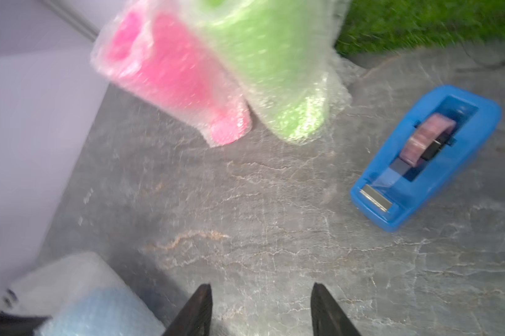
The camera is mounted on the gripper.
**Question:** How far left/right must the TCP travel to sit in line with the blue tape dispenser at pixel x=448, y=125? Report lengths in cm. Roughly is fine. Number only. Use signs: + is left.
**Answer:** -14

**Question:** In the wrist image, what vertical offset does the blue tape dispenser at pixel x=448, y=125 have from the end effector's pointing axis? Report lengths in cm. Roughly is fine. Number only. Use signs: + is down.
**Answer:** -5

**Question:** how far left right up down to get on the bubble wrap at pixel x=148, y=54
Report lengths in cm. Roughly is fine. Number only. Use signs: + is left and down.
**Answer:** (10, -10)

**Question:** Would the gripper still be short of the blue tape dispenser at pixel x=448, y=125 after advancing 4.4 cm in the direction it points?
**Answer:** yes

